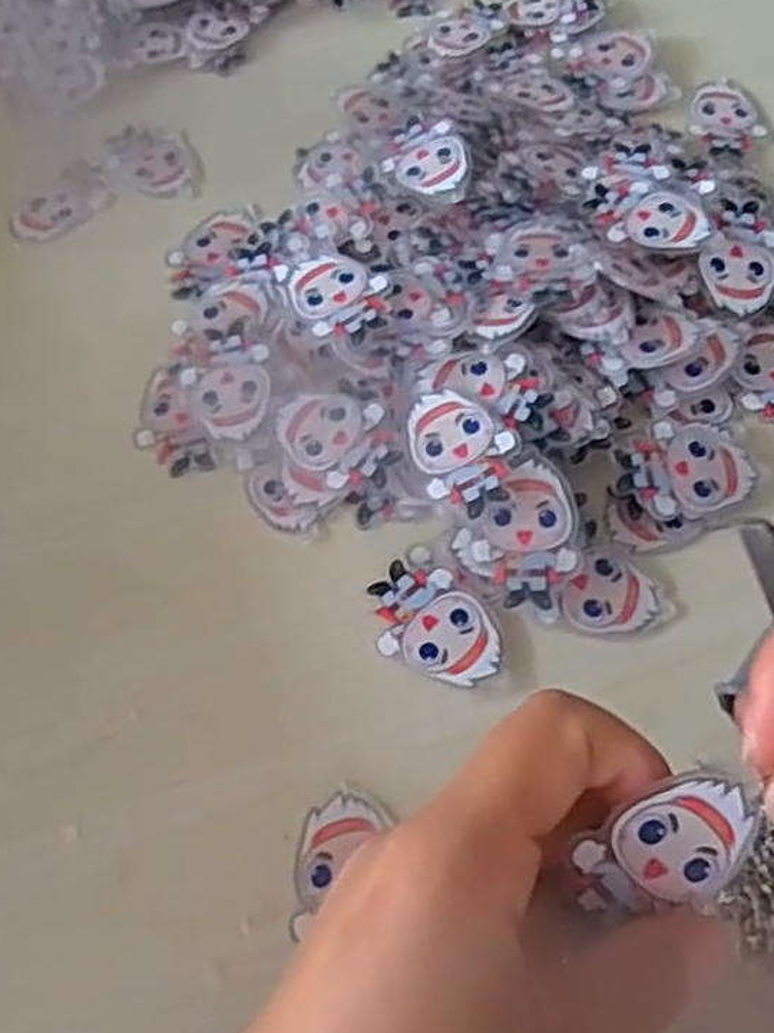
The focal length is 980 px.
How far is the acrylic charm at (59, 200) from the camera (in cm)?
38.9
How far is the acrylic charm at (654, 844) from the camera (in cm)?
19.9
